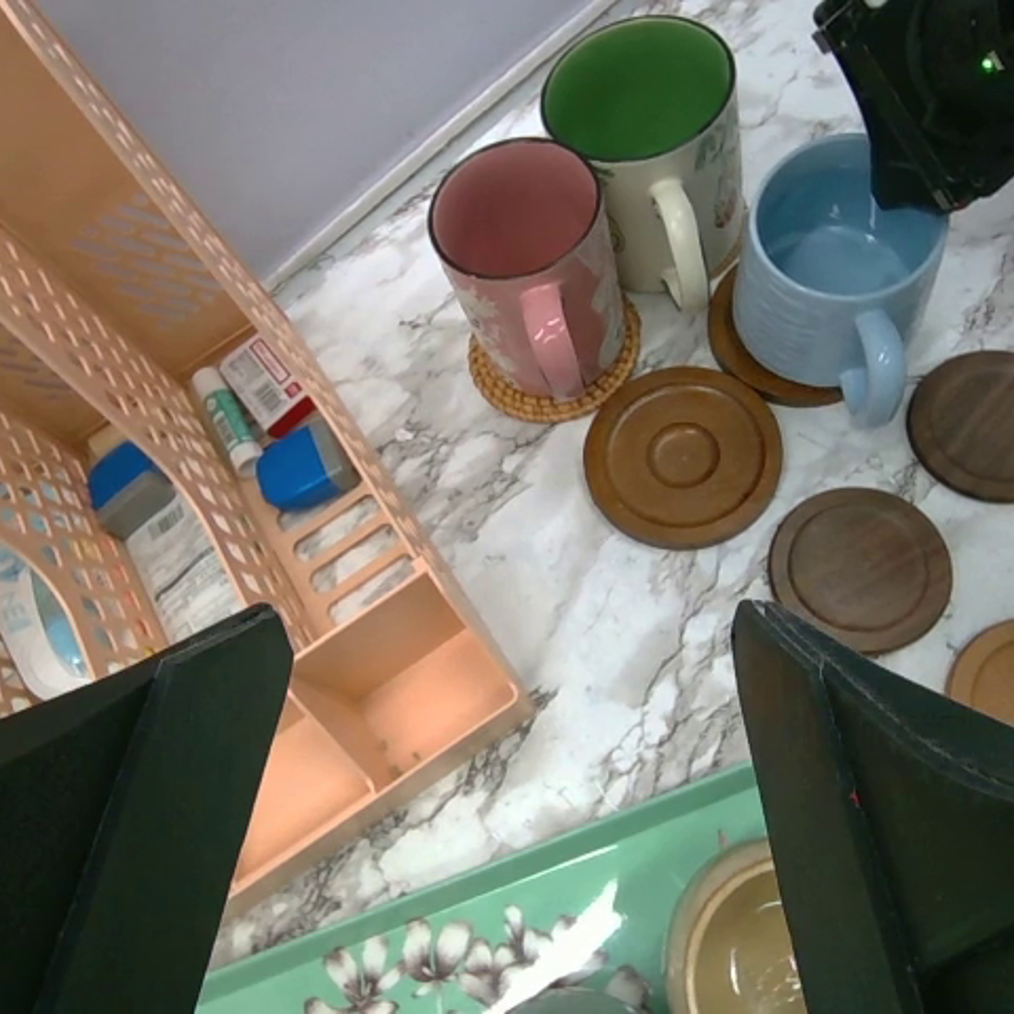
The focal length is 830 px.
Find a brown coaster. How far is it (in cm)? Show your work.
Pixel: (862, 569)
Endpoints: (788, 516), (940, 615)
Size in the image = sqrt((940 - 788)^2 + (615 - 516)^2) = 181 px
Actual size ≈ 8.8 cm
Distance from the camera = focal length * actual size / size in the image = 830 * 8.8 / 181 = 40.4 cm
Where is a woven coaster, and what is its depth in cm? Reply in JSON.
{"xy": [495, 389], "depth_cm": 50.4}
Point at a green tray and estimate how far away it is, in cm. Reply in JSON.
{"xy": [440, 949], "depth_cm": 39.5}
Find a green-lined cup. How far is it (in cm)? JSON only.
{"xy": [641, 100], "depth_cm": 48.1}
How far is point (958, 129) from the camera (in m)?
0.316
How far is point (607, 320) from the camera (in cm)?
44.7
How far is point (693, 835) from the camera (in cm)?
39.2
